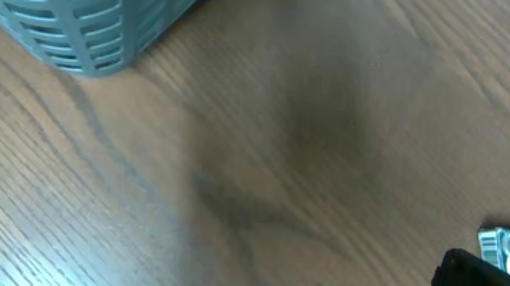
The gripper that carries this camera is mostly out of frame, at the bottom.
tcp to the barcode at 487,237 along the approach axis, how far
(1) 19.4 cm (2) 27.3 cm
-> (1) 19.4 cm
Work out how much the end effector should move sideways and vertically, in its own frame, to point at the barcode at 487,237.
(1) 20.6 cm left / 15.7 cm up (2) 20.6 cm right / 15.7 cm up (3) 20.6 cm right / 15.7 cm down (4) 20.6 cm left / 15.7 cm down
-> (3) 20.6 cm right / 15.7 cm down
